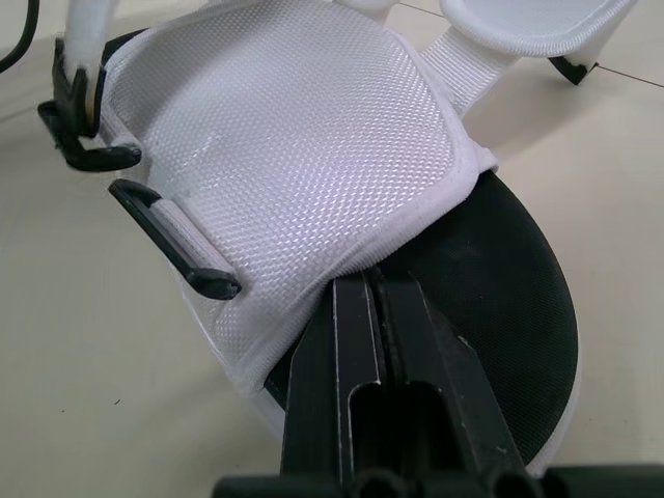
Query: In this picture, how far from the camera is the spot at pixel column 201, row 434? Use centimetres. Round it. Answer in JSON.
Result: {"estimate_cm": 9}
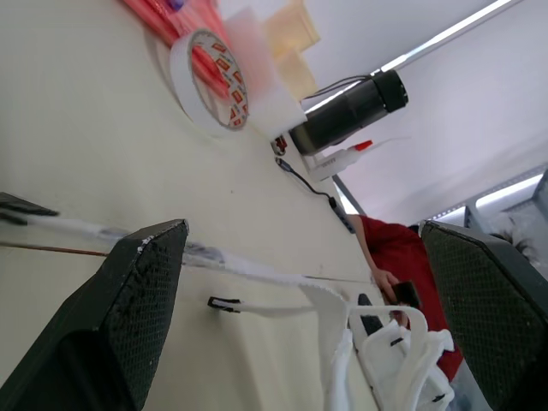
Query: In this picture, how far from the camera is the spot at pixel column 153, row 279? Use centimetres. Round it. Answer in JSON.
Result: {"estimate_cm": 8}
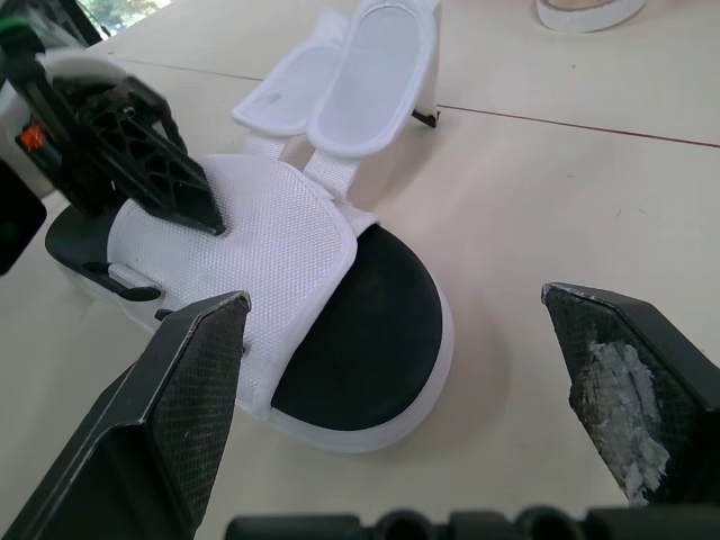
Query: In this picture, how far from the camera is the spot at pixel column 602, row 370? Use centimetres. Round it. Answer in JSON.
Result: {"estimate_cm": 8}
